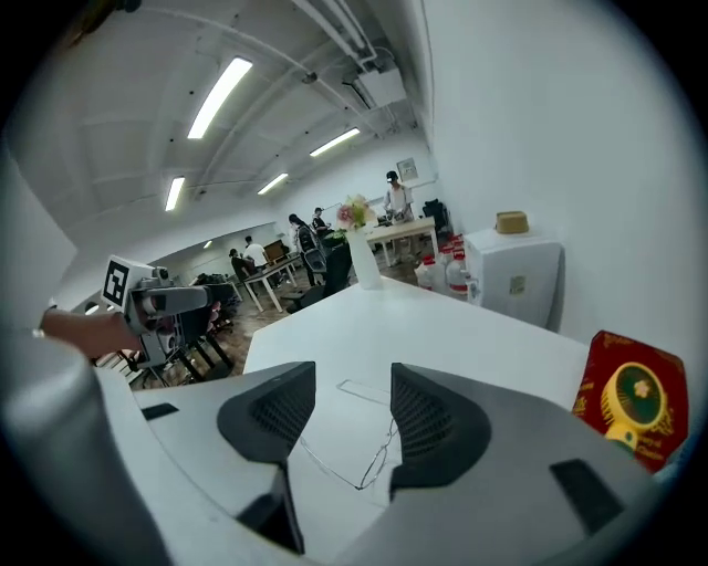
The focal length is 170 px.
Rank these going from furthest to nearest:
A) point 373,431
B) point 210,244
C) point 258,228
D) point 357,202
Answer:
point 258,228, point 210,244, point 357,202, point 373,431

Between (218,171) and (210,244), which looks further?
(210,244)

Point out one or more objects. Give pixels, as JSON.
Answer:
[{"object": "glasses", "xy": [375, 452]}]

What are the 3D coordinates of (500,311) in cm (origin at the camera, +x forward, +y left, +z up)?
(46.3, -51.7, -10.8)

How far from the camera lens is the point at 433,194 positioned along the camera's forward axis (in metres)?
4.177

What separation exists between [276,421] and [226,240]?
6534 mm

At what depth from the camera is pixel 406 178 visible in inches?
167.50

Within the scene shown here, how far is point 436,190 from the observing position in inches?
161.43

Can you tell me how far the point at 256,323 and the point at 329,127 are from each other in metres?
4.822

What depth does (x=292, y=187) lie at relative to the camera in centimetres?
539.9

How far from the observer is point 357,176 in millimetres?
4650

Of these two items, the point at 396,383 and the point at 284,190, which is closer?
the point at 396,383

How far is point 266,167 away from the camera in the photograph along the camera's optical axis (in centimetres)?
419.0

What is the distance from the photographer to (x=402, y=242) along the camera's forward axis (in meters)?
3.492

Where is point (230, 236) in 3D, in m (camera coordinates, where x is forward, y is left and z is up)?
(4.936, 4.135, 1.511)

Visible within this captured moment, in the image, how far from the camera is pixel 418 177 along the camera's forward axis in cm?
412.8

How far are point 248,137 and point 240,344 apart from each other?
418.2cm

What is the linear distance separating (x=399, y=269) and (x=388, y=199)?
1355 mm
